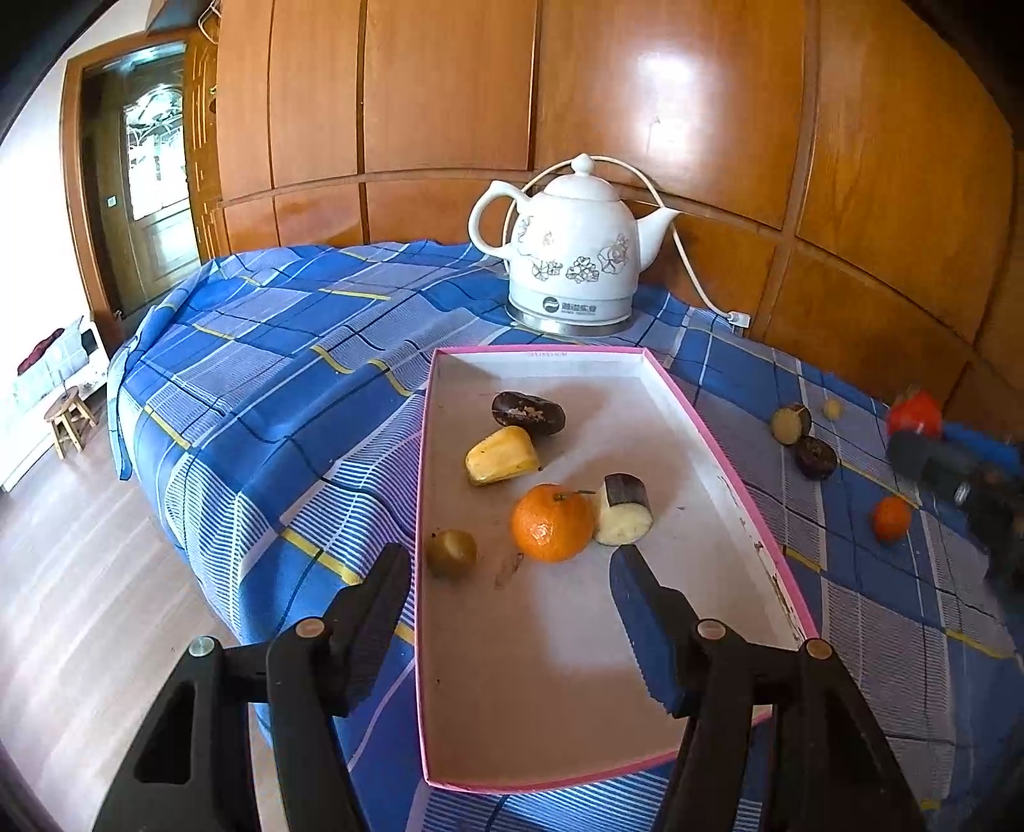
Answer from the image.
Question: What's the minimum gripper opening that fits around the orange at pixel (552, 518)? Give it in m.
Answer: 0.042 metres, roughly.

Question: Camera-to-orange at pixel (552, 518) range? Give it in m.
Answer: The orange at pixel (552, 518) sits about 0.186 metres away.

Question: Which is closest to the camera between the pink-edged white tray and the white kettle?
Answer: Should be the pink-edged white tray.

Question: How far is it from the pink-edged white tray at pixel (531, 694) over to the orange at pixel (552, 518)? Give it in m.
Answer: The distance is about 0.085 metres.

